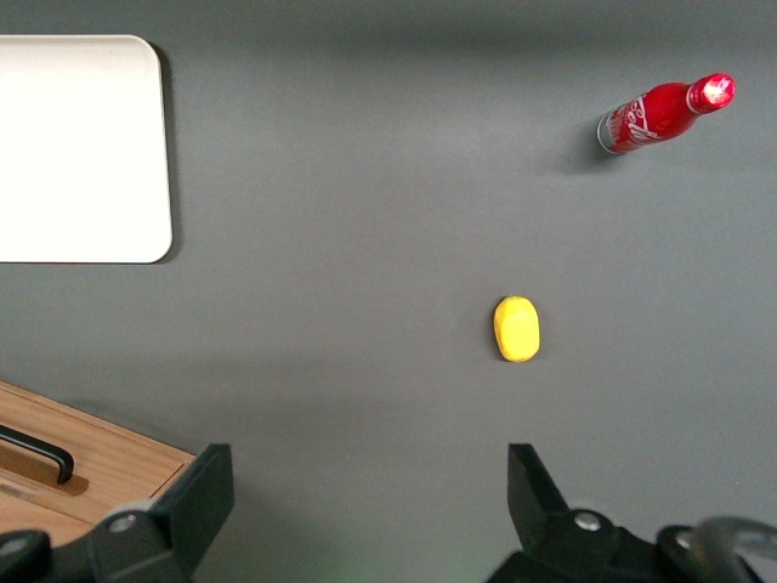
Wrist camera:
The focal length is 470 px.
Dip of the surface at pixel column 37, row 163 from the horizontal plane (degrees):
1
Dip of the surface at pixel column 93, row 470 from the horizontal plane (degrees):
85
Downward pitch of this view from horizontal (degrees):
81
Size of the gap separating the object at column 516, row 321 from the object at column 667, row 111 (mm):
190
